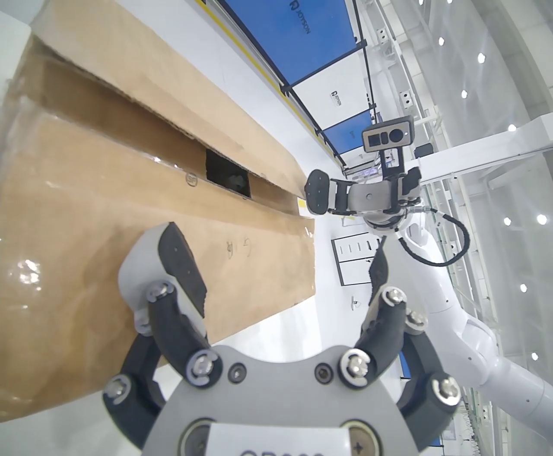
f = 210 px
> For this image, determine the depth of point 91,327.
(A) 0.12 m
(B) 0.06 m
(C) 0.08 m
(D) 0.17 m
(C)
> camera to point 322,105 distance pls
(A) 11.42 m
(B) 3.17 m
(C) 1.67 m
(D) 6.02 m
(B)
> Can you tell how far point 262,29 is from the camera?
(A) 1.95 m
(B) 1.31 m
(A)
> How much distance separates the camera from point 130,303?
(A) 0.08 m
(B) 0.15 m
(A)
> What depth does the camera see point 229,70 at?
(A) 0.90 m
(B) 0.47 m
(C) 1.70 m
(C)
> If I'm looking through this camera, how far away is point 215,4?
(A) 0.84 m
(B) 0.43 m
(C) 1.65 m
(D) 3.24 m
(C)
> Is it more than 0.33 m from the camera to point 218,249?
(A) Yes
(B) No
(B)
